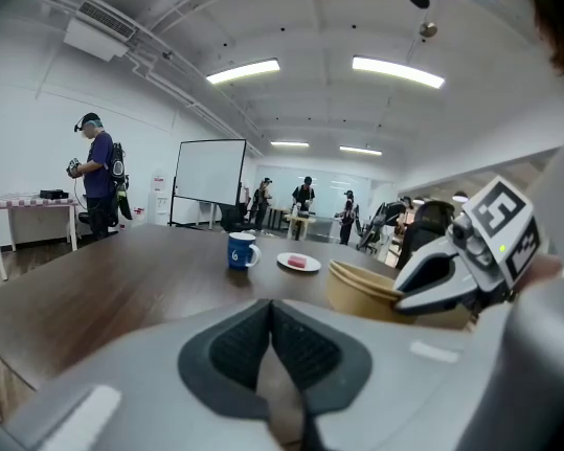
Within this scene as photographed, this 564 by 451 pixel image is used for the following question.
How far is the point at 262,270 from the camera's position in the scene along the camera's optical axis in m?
0.461

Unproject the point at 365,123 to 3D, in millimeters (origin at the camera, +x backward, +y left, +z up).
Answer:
(-4090, -2617, 3060)

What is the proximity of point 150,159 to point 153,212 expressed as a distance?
116.3 cm

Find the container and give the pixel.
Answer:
(361,291)

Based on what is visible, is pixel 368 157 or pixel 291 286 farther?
pixel 368 157

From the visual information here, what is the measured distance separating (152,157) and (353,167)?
5.932 metres

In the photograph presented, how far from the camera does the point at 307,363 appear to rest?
0.228 ft

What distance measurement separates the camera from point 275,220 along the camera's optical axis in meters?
4.904

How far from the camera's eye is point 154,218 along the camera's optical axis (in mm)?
2748

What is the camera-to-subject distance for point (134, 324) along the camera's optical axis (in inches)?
6.06

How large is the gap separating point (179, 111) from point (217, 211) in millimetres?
2923

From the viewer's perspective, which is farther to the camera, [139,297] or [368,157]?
[368,157]

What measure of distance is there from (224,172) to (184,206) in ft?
7.575

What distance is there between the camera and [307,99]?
3.583 metres

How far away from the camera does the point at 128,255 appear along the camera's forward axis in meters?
0.325

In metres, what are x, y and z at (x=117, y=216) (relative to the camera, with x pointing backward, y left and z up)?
(-1.768, 2.625, 0.141)

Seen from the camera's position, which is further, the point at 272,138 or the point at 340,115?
the point at 272,138

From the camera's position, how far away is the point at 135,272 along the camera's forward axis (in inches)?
10.75
